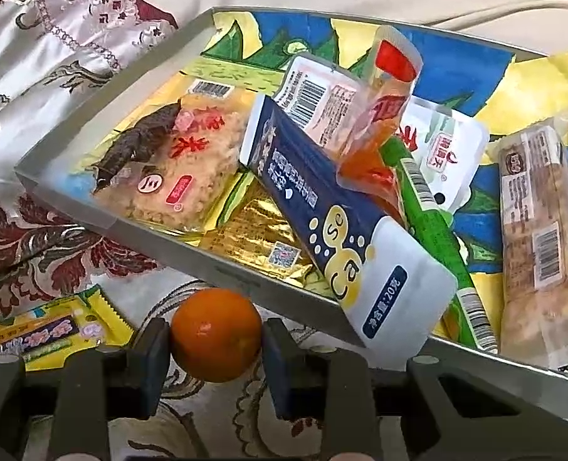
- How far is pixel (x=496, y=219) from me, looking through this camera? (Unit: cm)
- 23.2cm
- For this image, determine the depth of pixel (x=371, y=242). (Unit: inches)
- 6.3in
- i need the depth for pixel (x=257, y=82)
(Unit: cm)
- 35.7cm
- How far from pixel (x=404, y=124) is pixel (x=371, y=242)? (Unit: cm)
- 12.4cm
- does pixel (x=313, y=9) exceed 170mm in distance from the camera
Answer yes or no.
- Yes
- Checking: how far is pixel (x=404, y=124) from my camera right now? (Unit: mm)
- 259mm
